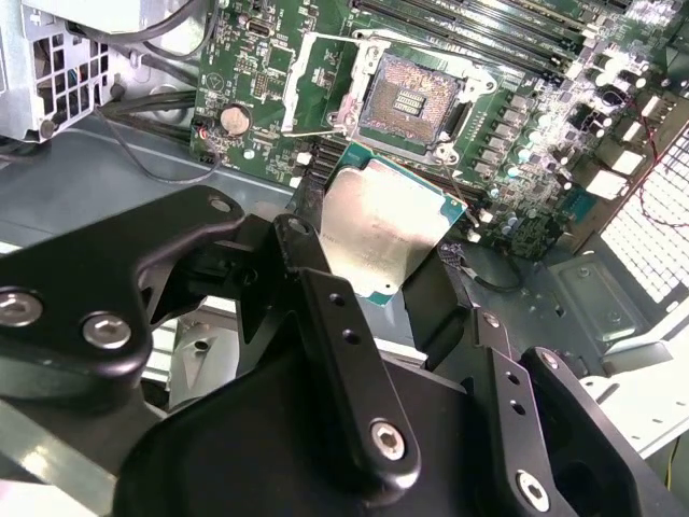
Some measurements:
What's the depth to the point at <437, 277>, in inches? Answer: Approx. 5.6 inches.
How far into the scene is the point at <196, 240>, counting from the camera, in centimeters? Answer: Approx. 9.3 centimeters.
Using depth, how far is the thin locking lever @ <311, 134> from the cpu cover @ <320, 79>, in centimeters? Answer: Approx. 3.8 centimeters.
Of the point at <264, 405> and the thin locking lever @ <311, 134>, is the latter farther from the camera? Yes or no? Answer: Yes.
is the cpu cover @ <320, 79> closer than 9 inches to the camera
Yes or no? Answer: No.
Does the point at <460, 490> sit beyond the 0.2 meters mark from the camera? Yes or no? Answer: No.
